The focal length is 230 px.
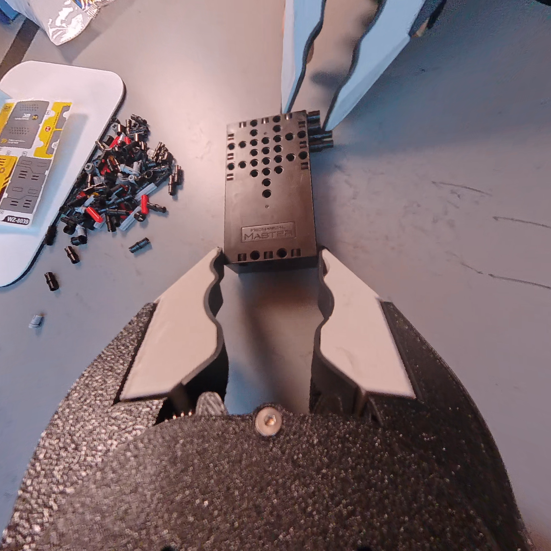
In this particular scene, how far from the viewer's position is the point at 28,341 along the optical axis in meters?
0.179

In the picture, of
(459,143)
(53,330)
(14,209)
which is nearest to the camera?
(459,143)

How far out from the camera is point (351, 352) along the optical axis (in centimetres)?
7.3

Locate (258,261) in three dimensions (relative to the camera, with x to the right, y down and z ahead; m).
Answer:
(-0.010, -0.009, 0.136)

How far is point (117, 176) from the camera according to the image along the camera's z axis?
0.189 meters

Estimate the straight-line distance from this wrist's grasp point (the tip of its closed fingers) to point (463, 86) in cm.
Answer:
18.0

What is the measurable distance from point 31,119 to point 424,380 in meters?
0.356

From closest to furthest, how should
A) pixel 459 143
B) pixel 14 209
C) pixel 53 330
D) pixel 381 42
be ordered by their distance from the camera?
pixel 381 42
pixel 459 143
pixel 53 330
pixel 14 209

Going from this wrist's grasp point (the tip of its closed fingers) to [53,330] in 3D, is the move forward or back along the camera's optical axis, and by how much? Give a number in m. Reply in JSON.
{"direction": "forward", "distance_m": 0.025}

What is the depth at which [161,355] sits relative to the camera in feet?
0.234

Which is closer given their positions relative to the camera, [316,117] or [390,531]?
[390,531]

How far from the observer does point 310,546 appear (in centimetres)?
3.7

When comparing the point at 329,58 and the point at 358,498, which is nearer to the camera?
the point at 358,498

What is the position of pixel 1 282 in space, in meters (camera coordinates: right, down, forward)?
(-0.228, 0.006, 0.193)

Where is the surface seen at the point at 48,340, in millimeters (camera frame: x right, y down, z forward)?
(-173, 50, 176)

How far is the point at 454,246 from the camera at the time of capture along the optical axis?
142 millimetres

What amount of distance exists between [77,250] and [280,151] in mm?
182

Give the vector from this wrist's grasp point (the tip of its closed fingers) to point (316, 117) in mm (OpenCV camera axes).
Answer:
(29, -95, 8)

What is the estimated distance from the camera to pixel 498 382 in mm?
123

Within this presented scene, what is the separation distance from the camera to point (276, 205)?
0.142 m

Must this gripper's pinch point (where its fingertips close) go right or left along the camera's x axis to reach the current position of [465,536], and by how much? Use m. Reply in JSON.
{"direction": "right", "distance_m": 0.031}

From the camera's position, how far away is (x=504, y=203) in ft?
0.469

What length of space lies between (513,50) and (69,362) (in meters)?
0.391

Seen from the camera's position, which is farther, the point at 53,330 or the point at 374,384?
the point at 53,330

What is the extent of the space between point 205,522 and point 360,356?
53mm

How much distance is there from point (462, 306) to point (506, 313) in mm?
22

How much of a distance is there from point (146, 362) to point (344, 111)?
183 millimetres
